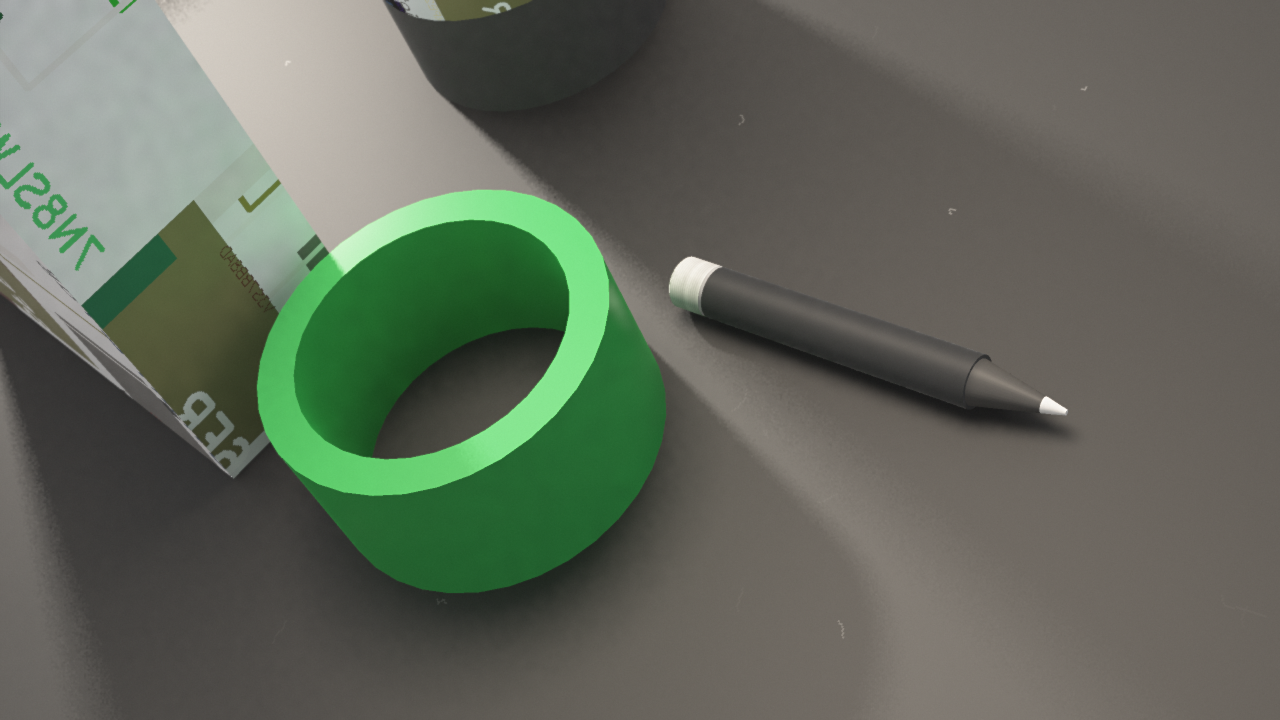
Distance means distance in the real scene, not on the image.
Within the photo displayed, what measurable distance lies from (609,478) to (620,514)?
1.4 centimetres

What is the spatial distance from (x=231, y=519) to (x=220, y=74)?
194 millimetres

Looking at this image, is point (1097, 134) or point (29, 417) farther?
point (29, 417)

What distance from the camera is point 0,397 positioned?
1.898ft

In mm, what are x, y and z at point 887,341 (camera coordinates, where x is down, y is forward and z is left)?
(-5, 465, -63)

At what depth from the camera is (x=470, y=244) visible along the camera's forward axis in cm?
49.8

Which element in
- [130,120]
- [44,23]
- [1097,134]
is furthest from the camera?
[1097,134]

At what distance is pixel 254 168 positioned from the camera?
0.485 metres

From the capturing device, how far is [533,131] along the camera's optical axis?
57.5 centimetres

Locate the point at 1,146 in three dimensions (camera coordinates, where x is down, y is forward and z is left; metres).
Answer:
(-0.050, 0.430, 0.150)

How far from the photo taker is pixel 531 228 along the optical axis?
48.0 centimetres

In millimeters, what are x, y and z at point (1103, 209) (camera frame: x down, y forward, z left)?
(-40, 487, -123)

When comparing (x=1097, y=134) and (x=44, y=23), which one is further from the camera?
(x=1097, y=134)

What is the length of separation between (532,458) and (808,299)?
9.0 cm

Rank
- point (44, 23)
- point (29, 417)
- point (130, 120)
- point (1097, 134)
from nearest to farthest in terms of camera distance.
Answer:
1. point (44, 23)
2. point (130, 120)
3. point (1097, 134)
4. point (29, 417)

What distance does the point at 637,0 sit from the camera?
57.5 centimetres

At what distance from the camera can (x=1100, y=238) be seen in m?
0.481

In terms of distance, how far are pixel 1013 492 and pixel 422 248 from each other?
17.1cm

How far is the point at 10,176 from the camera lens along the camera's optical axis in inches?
17.13

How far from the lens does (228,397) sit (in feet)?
1.678

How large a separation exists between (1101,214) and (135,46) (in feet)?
0.822

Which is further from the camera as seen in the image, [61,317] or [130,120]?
[61,317]

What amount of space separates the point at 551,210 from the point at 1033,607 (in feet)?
0.525
